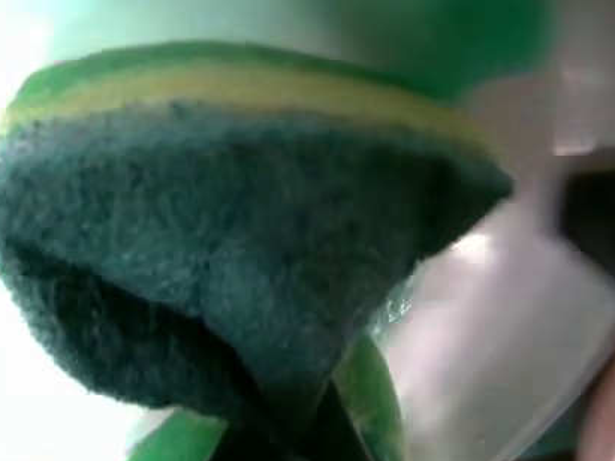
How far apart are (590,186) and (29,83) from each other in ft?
0.348

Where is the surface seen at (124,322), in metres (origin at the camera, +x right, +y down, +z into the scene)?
(-0.027, 0.013, 0.069)

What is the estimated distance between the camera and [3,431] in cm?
10.9

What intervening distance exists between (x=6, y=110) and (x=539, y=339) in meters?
0.151

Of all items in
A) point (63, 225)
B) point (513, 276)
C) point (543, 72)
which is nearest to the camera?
point (63, 225)

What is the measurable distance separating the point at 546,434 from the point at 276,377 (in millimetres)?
161

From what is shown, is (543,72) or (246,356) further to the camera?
(543,72)

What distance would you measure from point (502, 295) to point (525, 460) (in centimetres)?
10.0

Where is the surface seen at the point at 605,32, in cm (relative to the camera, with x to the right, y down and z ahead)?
(6.1, -4.0, 10.0)

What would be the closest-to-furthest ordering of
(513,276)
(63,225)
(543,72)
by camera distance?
(63,225) → (543,72) → (513,276)

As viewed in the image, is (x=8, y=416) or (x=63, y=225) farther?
(x=8, y=416)

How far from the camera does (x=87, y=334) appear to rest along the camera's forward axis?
2.75 inches

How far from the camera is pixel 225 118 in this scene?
2.53 inches

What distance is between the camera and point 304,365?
7.2cm

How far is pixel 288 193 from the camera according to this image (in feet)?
0.212

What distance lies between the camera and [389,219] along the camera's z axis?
0.226 feet

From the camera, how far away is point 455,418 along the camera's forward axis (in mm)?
163

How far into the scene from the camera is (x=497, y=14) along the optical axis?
87mm

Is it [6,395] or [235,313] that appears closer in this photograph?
[235,313]

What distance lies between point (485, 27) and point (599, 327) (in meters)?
0.115

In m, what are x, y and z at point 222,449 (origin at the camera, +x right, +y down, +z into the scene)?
(-0.012, 0.031, 0.067)

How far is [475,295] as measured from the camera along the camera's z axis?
0.430 ft
